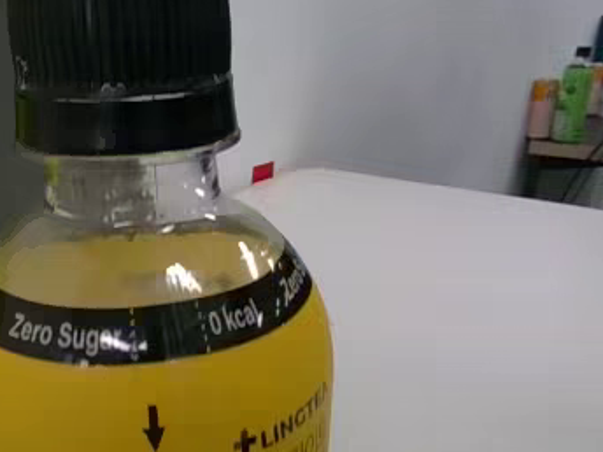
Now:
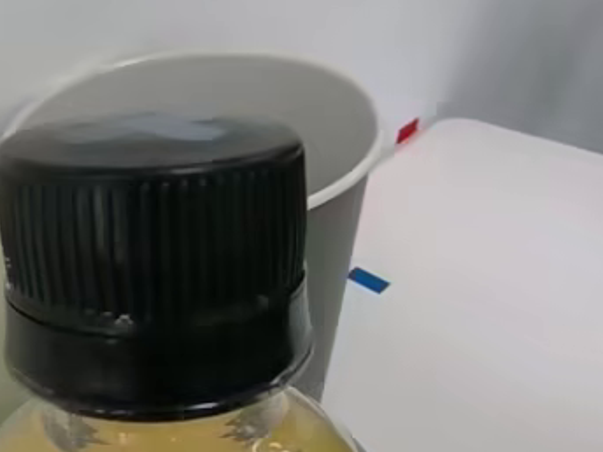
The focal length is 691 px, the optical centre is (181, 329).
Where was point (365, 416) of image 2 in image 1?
hidden
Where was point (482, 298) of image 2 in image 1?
[341, 278]
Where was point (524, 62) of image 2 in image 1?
[380, 137]
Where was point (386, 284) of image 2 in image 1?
hidden
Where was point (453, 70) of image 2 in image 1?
[307, 118]
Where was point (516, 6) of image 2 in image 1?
[363, 74]
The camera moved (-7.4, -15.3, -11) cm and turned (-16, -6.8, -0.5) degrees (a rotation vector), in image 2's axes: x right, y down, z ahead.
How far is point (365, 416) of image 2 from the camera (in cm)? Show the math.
Same point in image 1: hidden, so can't triangulate
Depth by eye: about 50.9 cm
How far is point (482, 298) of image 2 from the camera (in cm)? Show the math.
Same point in image 1: (341, 278)
Lens distortion: small
Without the rotation = (341, 278) rotated by (16, 6.8, 0.5) degrees = (446, 70)
Shift in y = 70 - 298 = -228 px
Pixels from centre = 70 - 329 = -259 px
Depth = (focal length * move down - pixels from centre * move ahead) / shift = (691 * (-15.3) - (-259) * (-11)) / (-228) = (-10572.3 - 2849) / (-228) = -13421.3 / (-228) = 58.9 cm
